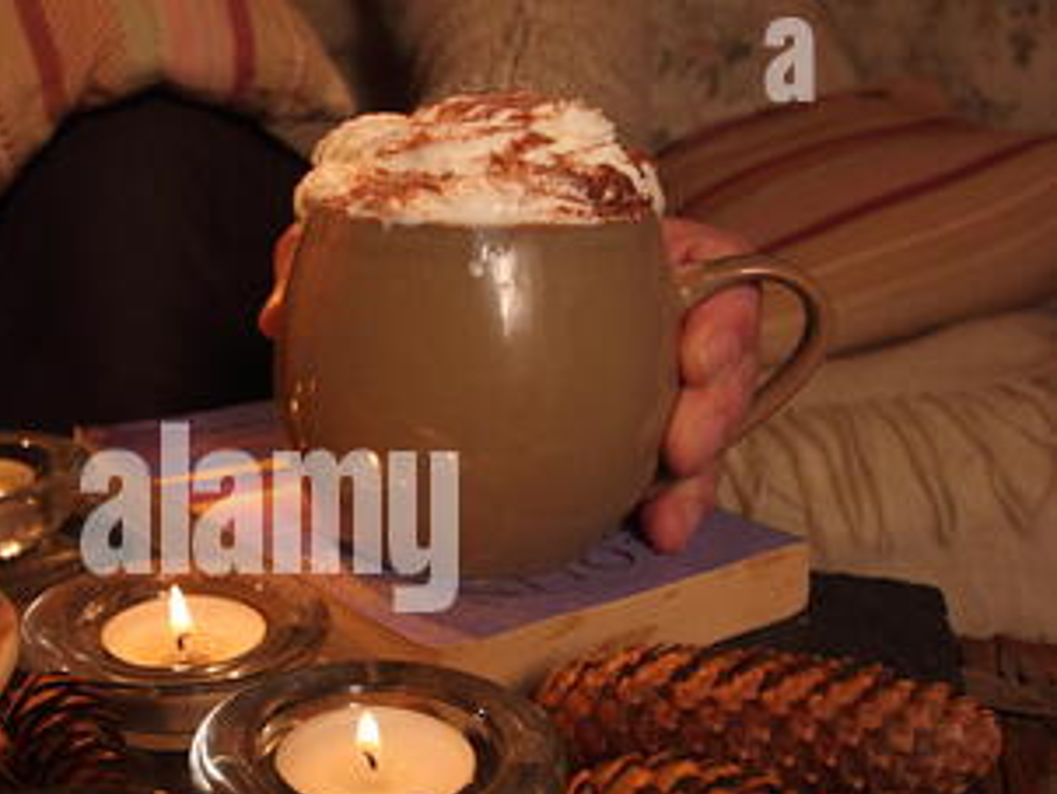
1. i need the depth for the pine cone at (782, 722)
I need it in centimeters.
About 41.7 centimetres
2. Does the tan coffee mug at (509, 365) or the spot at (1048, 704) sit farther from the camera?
The spot at (1048, 704)
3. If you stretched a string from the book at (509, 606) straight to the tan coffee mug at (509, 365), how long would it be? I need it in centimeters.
About 5.5 centimetres
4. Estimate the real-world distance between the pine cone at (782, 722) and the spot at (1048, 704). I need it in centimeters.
About 14.2 centimetres
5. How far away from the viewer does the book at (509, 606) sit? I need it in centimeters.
About 47.1 centimetres
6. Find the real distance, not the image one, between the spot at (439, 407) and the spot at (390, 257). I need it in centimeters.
About 3.4 centimetres
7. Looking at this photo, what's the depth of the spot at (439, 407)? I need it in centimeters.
About 46.0 centimetres
